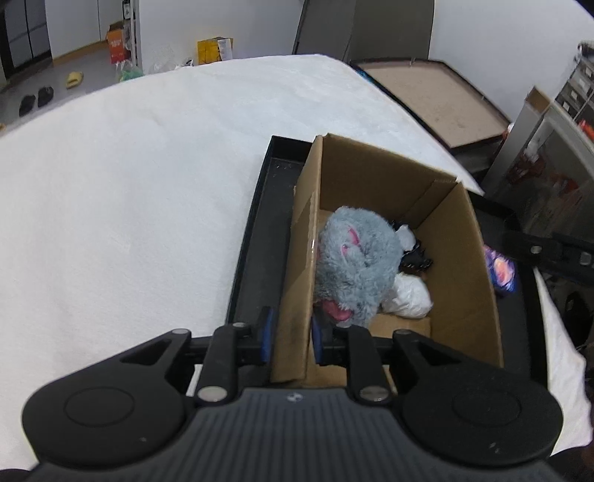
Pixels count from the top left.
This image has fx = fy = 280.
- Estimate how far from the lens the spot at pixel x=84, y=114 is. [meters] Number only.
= 0.343
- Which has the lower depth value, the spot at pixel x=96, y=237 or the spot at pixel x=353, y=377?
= spot at pixel x=353, y=377
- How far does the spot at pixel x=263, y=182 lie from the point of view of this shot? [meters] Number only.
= 0.301
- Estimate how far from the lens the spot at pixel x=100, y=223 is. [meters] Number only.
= 0.251
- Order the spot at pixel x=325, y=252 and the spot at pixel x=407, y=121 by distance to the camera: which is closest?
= spot at pixel x=325, y=252
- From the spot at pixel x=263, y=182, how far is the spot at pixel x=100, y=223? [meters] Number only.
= 0.192
